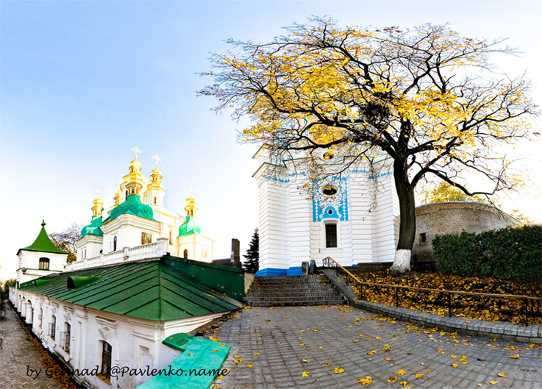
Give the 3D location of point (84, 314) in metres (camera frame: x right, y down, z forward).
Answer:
(-5.56, 3.58, 10.45)

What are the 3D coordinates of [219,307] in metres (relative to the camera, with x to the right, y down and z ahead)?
(-1.39, 3.03, 9.41)

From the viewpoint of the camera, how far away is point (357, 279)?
1237cm

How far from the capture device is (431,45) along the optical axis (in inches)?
490

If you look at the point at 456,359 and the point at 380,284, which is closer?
the point at 456,359

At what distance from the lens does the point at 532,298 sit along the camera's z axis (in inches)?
283

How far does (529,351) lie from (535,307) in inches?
85.2

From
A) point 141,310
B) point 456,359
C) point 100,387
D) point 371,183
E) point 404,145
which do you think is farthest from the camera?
point 371,183

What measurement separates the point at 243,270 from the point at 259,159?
1242 centimetres

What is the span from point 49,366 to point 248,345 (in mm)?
11491

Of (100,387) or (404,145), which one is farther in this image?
(404,145)

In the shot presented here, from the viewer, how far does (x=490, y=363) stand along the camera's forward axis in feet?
19.2

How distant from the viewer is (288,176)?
848 inches

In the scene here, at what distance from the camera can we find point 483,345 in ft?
22.8

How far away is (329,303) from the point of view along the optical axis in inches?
476

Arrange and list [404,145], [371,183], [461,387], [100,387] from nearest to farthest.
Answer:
[461,387] < [100,387] < [404,145] < [371,183]

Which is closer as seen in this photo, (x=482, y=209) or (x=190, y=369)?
(x=190, y=369)

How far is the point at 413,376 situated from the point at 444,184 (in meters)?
14.0

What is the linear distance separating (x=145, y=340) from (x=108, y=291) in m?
3.61

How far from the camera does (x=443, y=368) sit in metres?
5.75

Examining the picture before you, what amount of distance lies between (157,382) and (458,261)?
11.0m

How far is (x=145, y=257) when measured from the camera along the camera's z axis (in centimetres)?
1325

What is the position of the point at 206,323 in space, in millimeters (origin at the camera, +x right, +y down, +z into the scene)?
(-1540, 3063, 8320)
